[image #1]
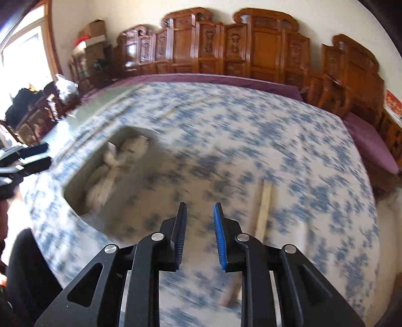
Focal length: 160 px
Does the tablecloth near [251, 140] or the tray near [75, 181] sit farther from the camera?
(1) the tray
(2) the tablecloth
2
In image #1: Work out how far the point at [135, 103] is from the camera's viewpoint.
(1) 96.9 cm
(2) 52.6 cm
2
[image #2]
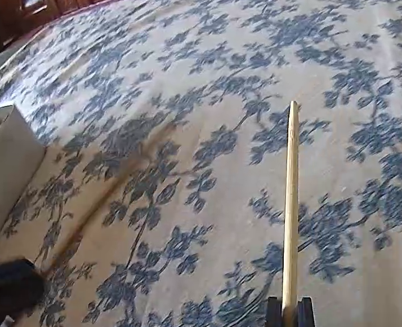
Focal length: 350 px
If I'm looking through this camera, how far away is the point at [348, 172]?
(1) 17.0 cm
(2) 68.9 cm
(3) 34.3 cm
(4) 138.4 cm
1
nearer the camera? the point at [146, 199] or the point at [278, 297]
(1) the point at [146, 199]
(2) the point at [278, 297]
2
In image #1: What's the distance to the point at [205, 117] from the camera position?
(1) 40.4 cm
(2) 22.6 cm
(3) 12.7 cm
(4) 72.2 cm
1
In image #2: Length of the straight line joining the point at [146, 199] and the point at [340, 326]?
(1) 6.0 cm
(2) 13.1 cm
2
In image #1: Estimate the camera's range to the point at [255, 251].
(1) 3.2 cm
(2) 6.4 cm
2
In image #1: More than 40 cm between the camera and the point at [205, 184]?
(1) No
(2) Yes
1
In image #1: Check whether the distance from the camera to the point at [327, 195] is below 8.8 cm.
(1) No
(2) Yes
1
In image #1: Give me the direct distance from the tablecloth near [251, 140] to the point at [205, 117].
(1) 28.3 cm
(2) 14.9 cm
2
